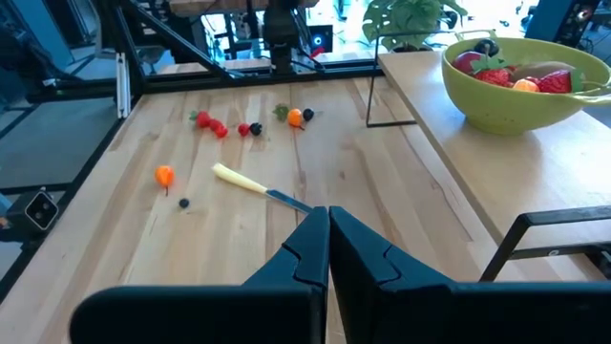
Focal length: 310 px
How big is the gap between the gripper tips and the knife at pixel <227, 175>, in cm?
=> Approx. 42.6 centimeters
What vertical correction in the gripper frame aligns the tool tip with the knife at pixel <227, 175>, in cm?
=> 13.1 centimeters down
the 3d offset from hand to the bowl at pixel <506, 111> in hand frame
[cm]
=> 17.8 centimeters right / 0.7 centimeters up / 19.2 centimeters forward
